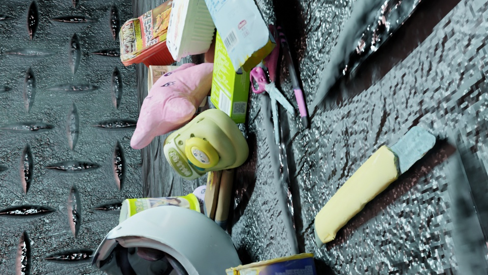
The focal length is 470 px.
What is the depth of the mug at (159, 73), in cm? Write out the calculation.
Edge pixels: (147, 78), (207, 98)
Actual size parallel to the image plane ~ 12.0 cm
Apparent size = sqrt((207 - 147)**2 + (98 - 78)**2) = 63 px
Depth = focal length * actual size / apparent size = 470 * 12.0 / 63 = 89.5 cm
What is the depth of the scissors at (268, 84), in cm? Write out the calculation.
Edge pixels: (271, 25), (279, 143)
Actual size parallel to the image plane ~ 13.5 cm
Apparent size = sqrt((279 - 271)**2 + (143 - 25)**2) = 118 px
Depth = focal length * actual size / apparent size = 470 * 13.5 / 118 = 53.8 cm
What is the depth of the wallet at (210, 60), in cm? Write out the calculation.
Edge pixels: (216, 30), (209, 95)
Actual size parallel to the image plane ~ 10.8 cm
Apparent size = sqrt((216 - 209)**2 + (95 - 30)**2) = 65 px
Depth = focal length * actual size / apparent size = 470 * 10.8 / 65 = 78.1 cm
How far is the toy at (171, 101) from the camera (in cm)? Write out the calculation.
Edge pixels: (199, 64), (140, 149)
Actual size parallel to the image plane ~ 17.0 cm
Apparent size = sqrt((199 - 140)**2 + (149 - 64)**2) = 103 px
Depth = focal length * actual size / apparent size = 470 * 17.0 / 103 = 77.6 cm
